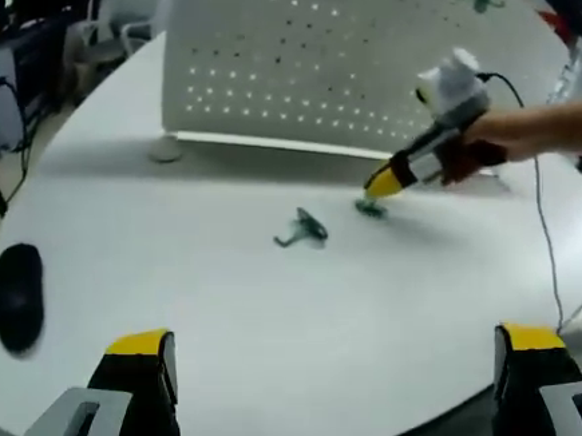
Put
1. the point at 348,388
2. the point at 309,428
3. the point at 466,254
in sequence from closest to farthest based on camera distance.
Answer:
the point at 309,428
the point at 348,388
the point at 466,254

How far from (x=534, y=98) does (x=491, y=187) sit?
22.9 cm

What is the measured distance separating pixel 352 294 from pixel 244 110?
26.4cm

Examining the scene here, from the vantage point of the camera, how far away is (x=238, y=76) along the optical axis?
1.042 feet

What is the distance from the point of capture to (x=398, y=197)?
0.386m

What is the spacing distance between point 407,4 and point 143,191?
392 mm

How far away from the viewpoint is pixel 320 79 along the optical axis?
1.110 ft

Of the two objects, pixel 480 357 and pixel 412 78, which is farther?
pixel 412 78

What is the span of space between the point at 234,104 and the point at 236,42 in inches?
3.35

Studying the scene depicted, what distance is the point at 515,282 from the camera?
0.307m

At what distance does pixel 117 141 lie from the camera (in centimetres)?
33.8

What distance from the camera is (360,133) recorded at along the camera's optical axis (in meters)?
0.412

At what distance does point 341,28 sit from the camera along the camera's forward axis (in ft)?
0.943

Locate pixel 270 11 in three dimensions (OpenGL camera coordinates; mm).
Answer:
(-32, 232, -261)

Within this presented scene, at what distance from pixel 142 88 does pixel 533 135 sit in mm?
626

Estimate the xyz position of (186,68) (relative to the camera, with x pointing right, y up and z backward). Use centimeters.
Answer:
(-13.3, 17.6, -29.6)

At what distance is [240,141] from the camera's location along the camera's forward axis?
39.5cm

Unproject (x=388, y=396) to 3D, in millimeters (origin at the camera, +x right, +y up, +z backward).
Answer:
(74, -149, -191)

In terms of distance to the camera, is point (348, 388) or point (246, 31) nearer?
point (348, 388)

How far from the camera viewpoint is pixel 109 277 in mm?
212

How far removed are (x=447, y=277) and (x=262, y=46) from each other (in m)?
0.354

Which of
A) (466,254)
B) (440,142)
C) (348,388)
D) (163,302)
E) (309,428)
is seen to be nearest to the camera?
(309,428)

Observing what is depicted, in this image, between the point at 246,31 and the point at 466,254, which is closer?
the point at 246,31
